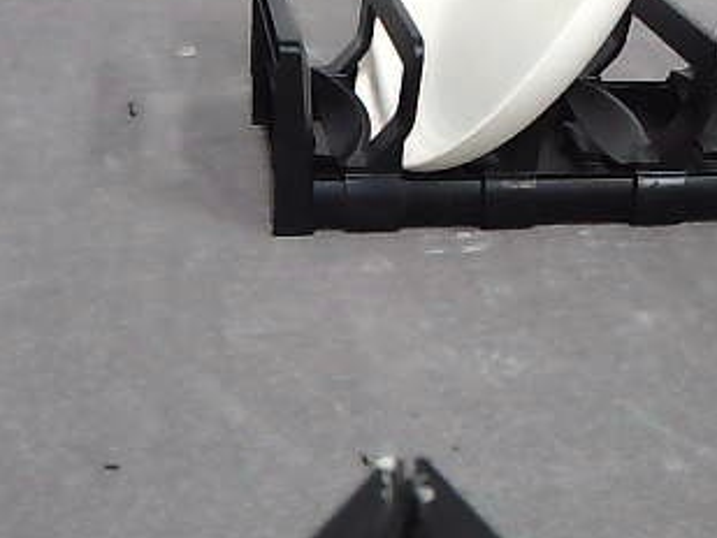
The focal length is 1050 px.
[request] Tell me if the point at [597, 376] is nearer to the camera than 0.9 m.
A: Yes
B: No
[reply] A: Yes
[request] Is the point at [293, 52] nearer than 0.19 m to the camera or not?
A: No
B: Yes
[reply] A: No
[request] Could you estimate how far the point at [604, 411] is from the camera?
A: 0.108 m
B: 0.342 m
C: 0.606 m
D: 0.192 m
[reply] B: 0.342 m
